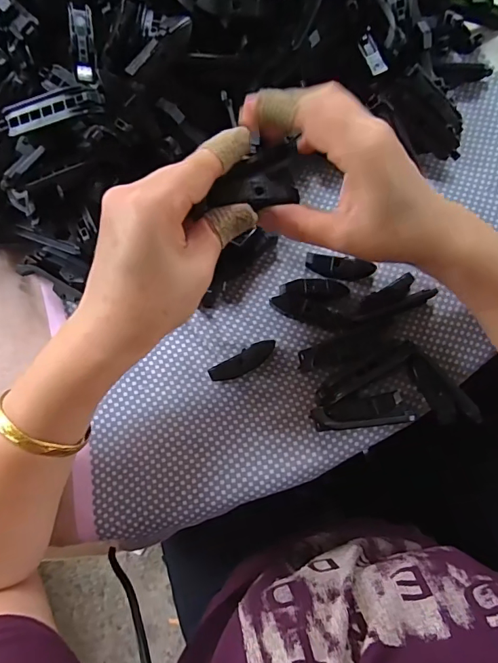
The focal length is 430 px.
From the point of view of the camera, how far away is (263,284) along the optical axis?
33.4 cm

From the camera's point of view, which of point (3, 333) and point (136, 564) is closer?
point (3, 333)

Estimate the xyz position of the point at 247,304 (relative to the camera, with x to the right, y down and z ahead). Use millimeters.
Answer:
(-1, -21, 331)

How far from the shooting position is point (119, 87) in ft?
0.942

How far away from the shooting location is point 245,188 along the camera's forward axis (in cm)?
24.6

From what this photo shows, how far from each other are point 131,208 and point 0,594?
239 mm

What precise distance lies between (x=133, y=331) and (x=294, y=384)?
0.138 m

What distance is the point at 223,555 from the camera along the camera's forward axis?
2.094ft

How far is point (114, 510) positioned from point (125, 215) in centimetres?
20.7

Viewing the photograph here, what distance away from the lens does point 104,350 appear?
220 mm

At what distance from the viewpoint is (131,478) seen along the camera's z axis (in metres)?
0.306

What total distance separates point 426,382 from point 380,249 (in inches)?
4.49

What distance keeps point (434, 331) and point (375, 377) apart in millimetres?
64

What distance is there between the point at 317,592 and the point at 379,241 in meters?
0.227

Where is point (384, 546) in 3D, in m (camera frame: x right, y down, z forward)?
(0.118, 0.186, 0.368)

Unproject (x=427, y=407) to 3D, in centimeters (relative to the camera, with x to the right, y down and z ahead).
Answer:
(13.0, 5.5, 30.8)

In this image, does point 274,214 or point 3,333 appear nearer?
point 274,214

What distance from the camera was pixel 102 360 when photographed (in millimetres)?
221

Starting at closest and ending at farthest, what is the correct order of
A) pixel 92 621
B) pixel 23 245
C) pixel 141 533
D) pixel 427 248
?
1. pixel 427 248
2. pixel 141 533
3. pixel 23 245
4. pixel 92 621

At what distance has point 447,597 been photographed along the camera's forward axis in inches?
9.97

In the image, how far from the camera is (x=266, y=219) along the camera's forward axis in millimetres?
247

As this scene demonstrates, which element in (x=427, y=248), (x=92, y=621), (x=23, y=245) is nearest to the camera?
(x=427, y=248)

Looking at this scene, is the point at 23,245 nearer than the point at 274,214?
No
